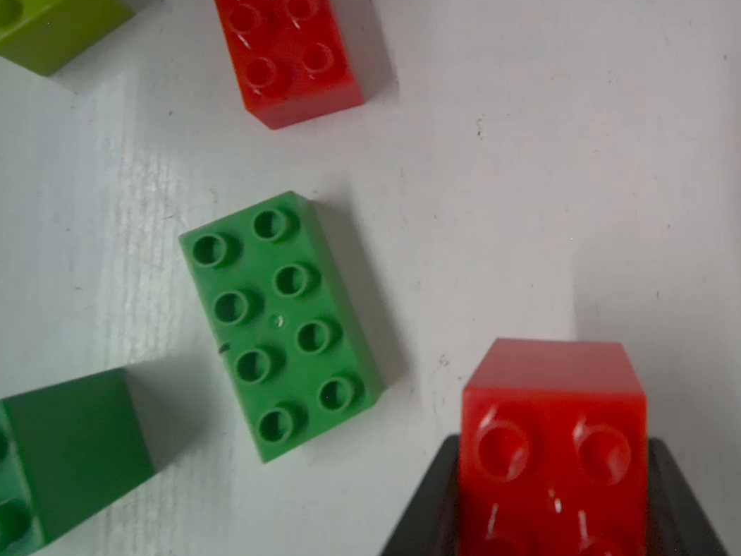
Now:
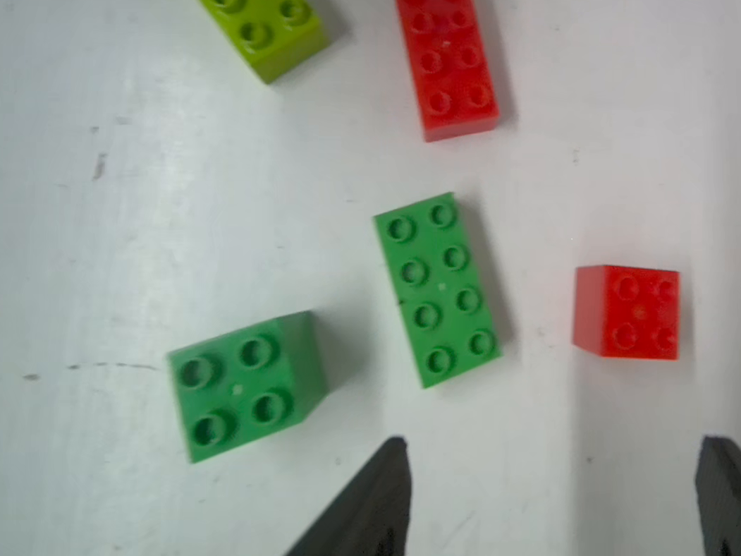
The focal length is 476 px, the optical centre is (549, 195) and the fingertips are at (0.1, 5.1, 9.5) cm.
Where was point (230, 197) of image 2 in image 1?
out of view
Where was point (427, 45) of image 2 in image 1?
out of view
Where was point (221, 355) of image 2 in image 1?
out of view
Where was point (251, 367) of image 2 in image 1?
out of view
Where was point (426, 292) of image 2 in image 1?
[257, 331]
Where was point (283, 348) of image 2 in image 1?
[11, 444]
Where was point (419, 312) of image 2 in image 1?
[248, 360]
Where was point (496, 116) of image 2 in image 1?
[356, 84]
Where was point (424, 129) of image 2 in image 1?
[251, 110]
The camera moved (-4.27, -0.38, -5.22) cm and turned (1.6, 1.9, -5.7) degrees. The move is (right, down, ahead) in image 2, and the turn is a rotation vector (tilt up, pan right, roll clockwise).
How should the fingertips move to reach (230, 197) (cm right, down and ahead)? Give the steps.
Same point in image 1: out of view, so can't triangulate
Depth by eye: about 18.9 cm
Right of the camera = (x - centre x) * depth / focal length = (230 - 549) * 18.9 / 476 = -12.7 cm
Down from the camera = (y - centre y) * depth / focal length = (197 - 195) * 18.9 / 476 = 0.1 cm
From the fingertips = (right, down, depth) - fingertips = (-12.7, 0.1, 18.9) - (0.1, 5.1, 9.5) = (-12.8, -5.0, 9.4) cm
Between the fingers? no
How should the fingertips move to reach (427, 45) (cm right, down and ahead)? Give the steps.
Same point in image 1: out of view, so can't triangulate
Depth by eye: about 19.8 cm
Right of the camera: about -5.1 cm
Down from the camera: about -5.8 cm
From the fingertips = (right, down, depth) - fingertips = (-5.1, -5.8, 19.8) - (0.1, 5.1, 9.5) = (-5.2, -10.9, 10.3) cm
Between the fingers? no
